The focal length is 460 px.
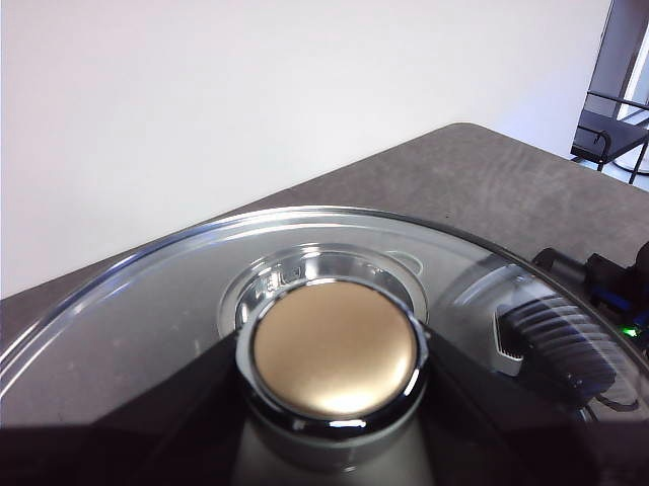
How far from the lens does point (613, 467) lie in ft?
0.172

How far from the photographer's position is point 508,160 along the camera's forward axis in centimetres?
104.2

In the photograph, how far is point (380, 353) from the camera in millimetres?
93

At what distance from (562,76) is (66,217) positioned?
1418 mm

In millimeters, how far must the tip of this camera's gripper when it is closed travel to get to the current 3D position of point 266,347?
40

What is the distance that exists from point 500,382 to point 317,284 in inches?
1.75

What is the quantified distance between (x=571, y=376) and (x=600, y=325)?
0.020m

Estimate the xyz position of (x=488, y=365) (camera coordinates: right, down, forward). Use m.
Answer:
(0.054, 0.042, 0.160)

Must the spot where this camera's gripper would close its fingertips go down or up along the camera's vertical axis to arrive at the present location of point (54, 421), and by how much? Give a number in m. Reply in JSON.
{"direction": "down", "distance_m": 0.027}

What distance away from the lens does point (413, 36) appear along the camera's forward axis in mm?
998

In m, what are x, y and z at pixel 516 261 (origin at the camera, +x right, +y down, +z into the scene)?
(0.069, 0.007, 0.173)

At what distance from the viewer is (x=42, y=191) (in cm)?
71.2

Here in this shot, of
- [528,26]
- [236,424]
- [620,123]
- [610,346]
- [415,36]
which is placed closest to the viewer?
[236,424]

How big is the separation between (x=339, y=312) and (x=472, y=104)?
1251 millimetres

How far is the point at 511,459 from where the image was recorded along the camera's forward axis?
2.84 inches

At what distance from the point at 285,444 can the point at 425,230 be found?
0.384ft

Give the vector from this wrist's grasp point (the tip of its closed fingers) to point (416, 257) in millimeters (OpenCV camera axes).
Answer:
(33, -21, 48)

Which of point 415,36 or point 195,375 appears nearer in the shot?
point 195,375

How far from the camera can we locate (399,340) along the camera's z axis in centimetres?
9.6

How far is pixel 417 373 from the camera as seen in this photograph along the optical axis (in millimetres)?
92

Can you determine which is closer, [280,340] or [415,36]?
[280,340]

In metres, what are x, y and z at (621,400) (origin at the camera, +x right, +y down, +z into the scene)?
(0.087, 0.048, 0.140)

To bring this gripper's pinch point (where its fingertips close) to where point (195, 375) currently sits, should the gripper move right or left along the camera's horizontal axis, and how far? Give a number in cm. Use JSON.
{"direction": "left", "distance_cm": 2.9}

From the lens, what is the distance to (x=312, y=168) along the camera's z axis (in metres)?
1.011

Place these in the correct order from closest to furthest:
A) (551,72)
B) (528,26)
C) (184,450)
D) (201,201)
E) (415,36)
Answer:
1. (184,450)
2. (201,201)
3. (415,36)
4. (528,26)
5. (551,72)

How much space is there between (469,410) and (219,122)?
32.15 inches

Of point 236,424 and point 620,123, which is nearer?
point 236,424
